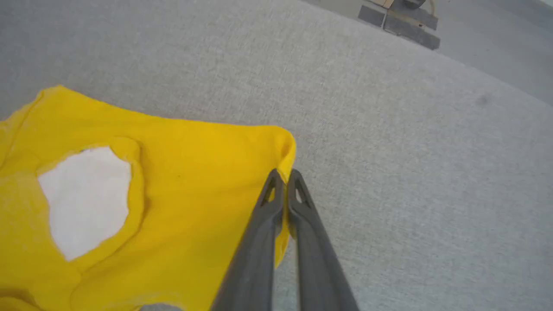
distance from camera to the dark block seen at (400, 23), in centimetres? Number only.
Answer: 62.8
what depth is the spot at (437, 251) at
Measure in centimetres. Number only.
Answer: 15.8
distance camera the spot at (445, 89)
Measure in centimetres. Number only.
Answer: 18.9
Along the viewing direction, how far away is the spot at (504, 119), in centimetres? Number only.
Answer: 18.9
The spot at (52, 25) vs the spot at (118, 242): how much deeper into the scene is the first, in centimetres? Number only.
Answer: 3.7
i need the depth for the spot at (147, 144)
Measure in centimetres. Number only.
Answer: 14.9
How far is the spot at (118, 242) from the dark block seen at (400, 23), in centimetres? Number only.
Answer: 81.7
Please estimate how far the spot at (147, 144) lies from the spot at (59, 36). Measure in centimetres. Number only.
Answer: 12.8
